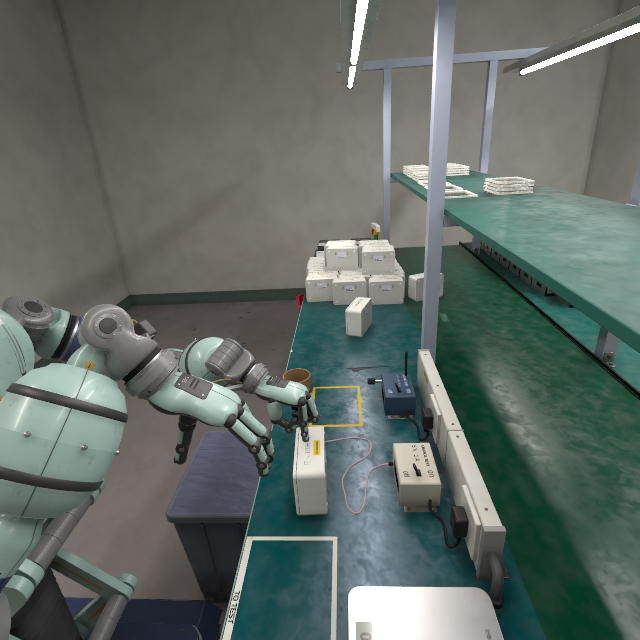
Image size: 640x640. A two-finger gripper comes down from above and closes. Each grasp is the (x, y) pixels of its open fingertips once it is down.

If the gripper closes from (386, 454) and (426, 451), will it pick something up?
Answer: No

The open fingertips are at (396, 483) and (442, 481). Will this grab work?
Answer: Yes

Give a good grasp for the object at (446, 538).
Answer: [[396, 484], [442, 481]]

